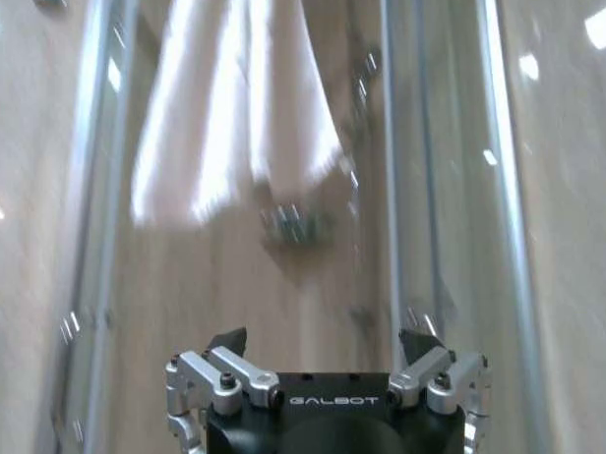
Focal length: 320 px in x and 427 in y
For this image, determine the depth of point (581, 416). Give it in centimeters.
52.0
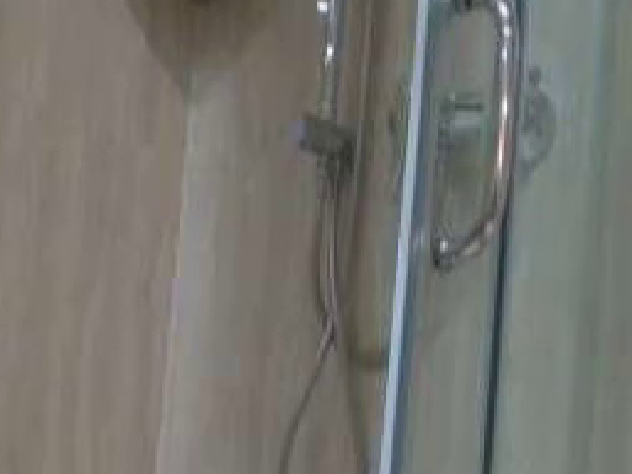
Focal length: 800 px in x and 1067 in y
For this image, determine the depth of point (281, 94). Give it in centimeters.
132.4
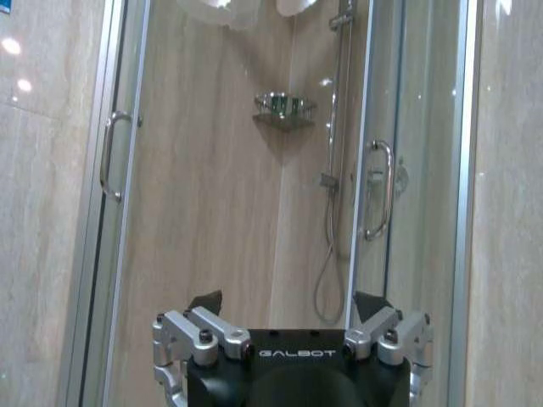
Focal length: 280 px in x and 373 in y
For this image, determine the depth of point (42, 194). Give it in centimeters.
88.8
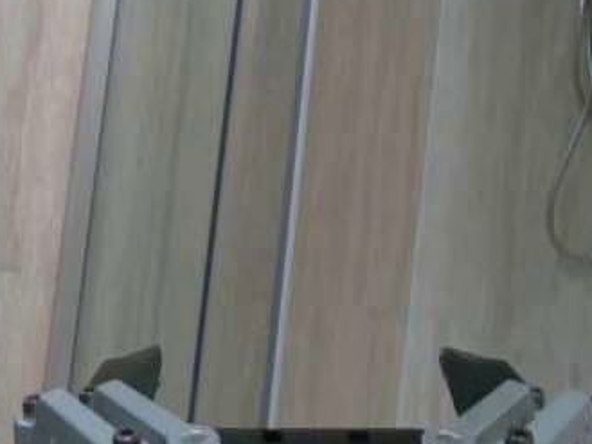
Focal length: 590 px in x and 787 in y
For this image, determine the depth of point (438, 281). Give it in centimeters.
139.9
